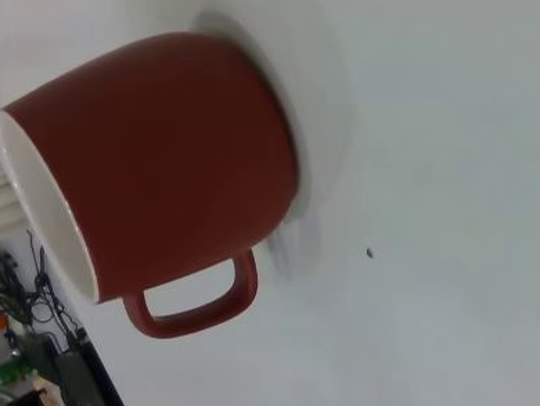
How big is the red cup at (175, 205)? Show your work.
True size ≈ 12.6 cm
Edge pixels: (101, 57), (231, 317)
Apparent size = √((231 - 101)² + (317 - 57)²) = 291 px
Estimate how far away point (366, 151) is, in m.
0.290
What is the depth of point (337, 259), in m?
0.343
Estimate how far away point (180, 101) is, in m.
0.302
